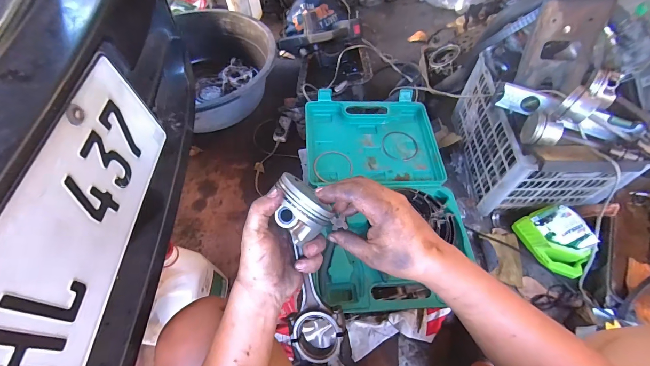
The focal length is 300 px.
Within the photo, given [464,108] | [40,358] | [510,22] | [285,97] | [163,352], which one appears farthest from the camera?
[285,97]

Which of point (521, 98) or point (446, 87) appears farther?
point (446, 87)

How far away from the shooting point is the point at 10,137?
0.751 ft

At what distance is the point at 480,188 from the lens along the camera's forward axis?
0.912 meters

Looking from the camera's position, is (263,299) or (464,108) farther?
(464,108)

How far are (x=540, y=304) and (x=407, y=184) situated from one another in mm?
522

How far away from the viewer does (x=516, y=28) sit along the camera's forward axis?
2.497 feet

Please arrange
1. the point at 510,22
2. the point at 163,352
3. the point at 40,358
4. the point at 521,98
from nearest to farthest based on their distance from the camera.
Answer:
1. the point at 40,358
2. the point at 163,352
3. the point at 521,98
4. the point at 510,22

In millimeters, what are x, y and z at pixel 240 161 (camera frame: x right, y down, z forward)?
(-287, -74, 1032)

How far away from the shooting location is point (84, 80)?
0.298 meters

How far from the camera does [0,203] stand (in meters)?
0.215

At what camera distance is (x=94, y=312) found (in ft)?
0.953

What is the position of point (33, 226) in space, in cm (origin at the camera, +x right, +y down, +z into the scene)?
(-23.4, 3.5, 24.3)

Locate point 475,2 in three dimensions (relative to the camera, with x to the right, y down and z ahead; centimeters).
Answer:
(65.9, -79.3, 132.8)

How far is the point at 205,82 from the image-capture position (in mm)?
1260

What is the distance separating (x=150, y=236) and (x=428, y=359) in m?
0.664

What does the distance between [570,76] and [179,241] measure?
1083 mm

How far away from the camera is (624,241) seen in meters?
0.770

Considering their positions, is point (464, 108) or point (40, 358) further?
point (464, 108)

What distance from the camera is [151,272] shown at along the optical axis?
0.408 m

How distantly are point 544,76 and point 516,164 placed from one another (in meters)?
0.224

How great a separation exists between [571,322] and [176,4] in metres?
2.009

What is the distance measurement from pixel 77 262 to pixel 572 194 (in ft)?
3.361
